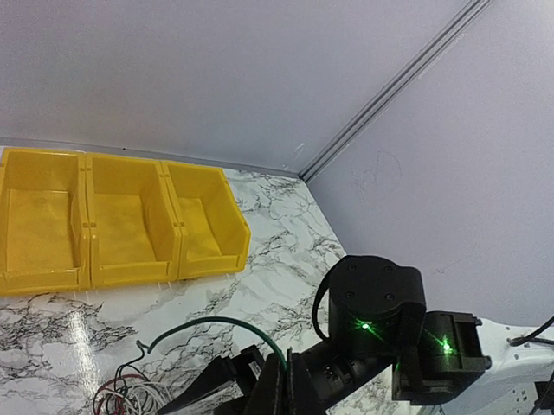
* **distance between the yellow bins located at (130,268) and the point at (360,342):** 27.9 cm
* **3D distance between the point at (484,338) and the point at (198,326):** 35.3 cm
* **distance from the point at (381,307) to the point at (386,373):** 50.0 cm
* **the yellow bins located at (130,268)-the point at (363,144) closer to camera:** the yellow bins located at (130,268)
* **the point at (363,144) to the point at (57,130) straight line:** 73.2 cm
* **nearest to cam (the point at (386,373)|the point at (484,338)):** the point at (484,338)
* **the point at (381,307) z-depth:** 17.4 cm
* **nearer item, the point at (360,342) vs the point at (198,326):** the point at (360,342)
